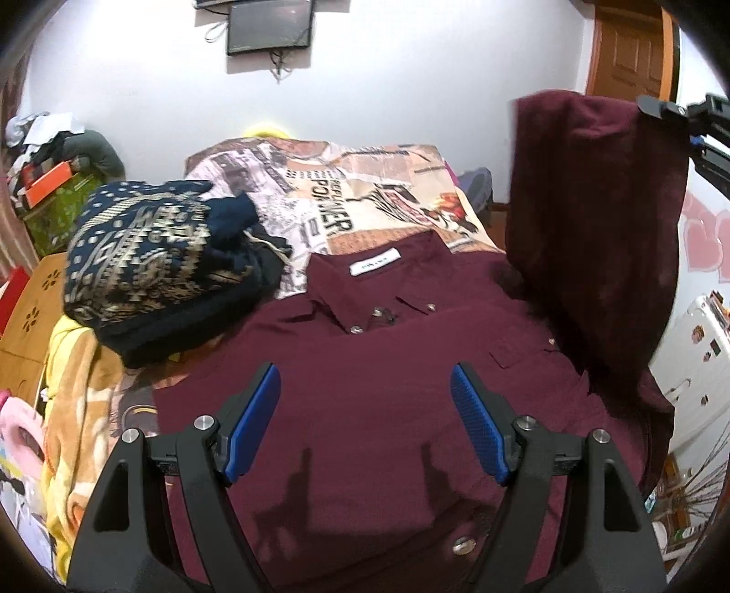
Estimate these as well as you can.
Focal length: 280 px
Along the viewing axis, the spot at pixel x=498, y=172 lies beyond the spot at pixel x=221, y=320 by 1.346 metres.
The maroon button shirt at pixel x=388, y=361 sits 0.255 metres from the camera.
From where the picture was taken, the spot at pixel x=234, y=499 is about 0.148 metres away.
